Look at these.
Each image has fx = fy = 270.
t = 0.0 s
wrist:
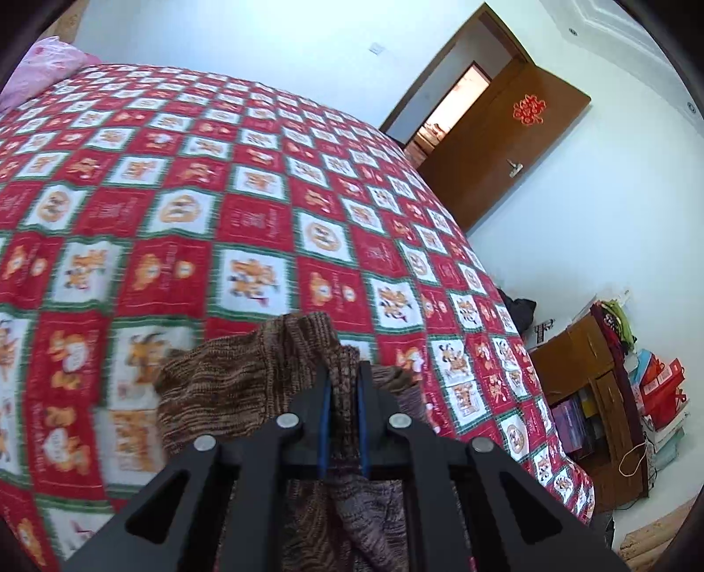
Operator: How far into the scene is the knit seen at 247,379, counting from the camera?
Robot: Its depth is about 13.5 centimeters.
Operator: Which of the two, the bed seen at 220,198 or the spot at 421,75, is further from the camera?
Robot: It's the spot at 421,75.
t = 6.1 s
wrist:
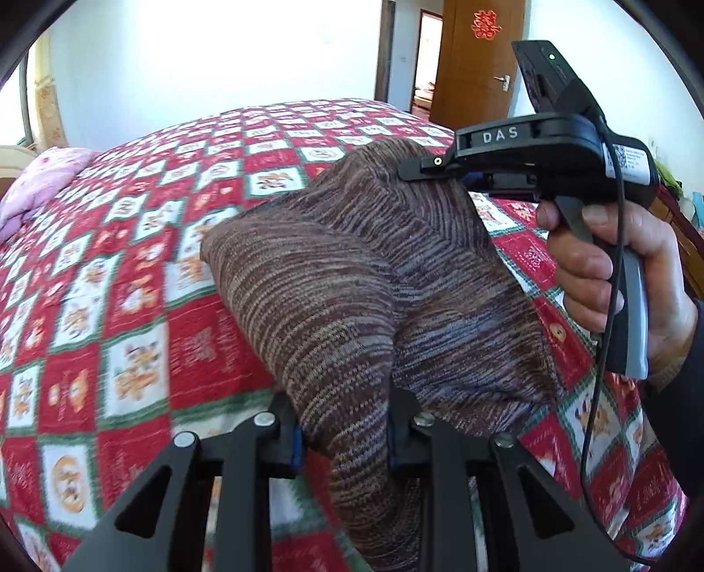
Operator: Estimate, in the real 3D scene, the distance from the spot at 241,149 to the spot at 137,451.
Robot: The distance is about 54.1 centimeters.
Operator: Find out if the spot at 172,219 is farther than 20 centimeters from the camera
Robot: Yes.
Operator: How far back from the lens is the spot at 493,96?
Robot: I'd estimate 148.6 centimeters.
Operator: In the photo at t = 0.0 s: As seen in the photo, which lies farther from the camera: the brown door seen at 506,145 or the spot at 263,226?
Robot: That would be the brown door seen at 506,145.
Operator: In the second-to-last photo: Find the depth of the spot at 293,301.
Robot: It's 27.3 centimeters away.
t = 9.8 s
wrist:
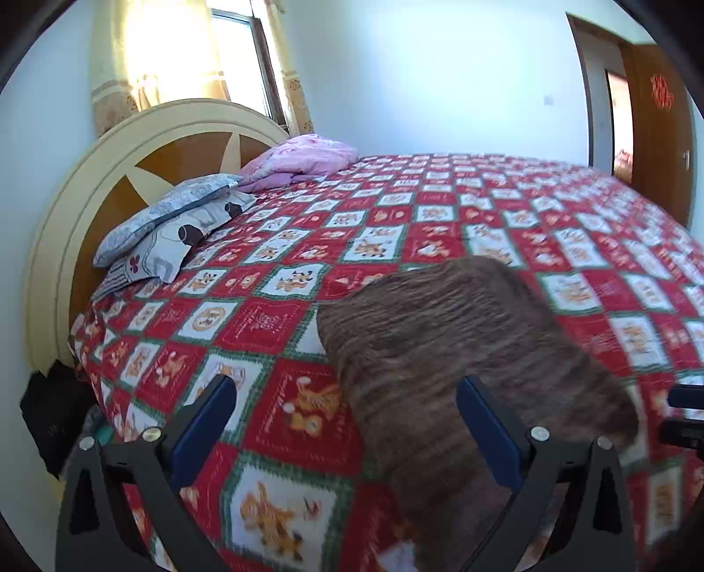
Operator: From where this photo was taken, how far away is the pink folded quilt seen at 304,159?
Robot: I'd say 99.9 centimeters.
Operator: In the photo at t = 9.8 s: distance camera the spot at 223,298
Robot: It's roughly 35.8 centimeters from the lens.
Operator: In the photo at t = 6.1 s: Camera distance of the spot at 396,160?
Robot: Roughly 15.4 centimeters.
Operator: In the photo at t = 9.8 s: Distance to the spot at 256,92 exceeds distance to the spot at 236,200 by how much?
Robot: Looks like 49.6 centimeters.
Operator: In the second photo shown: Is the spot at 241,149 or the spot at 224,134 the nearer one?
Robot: The spot at 241,149 is in front.
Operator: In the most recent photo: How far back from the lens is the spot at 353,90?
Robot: Roughly 169.3 centimeters.
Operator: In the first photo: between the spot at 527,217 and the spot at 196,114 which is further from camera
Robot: The spot at 527,217 is the farther one.
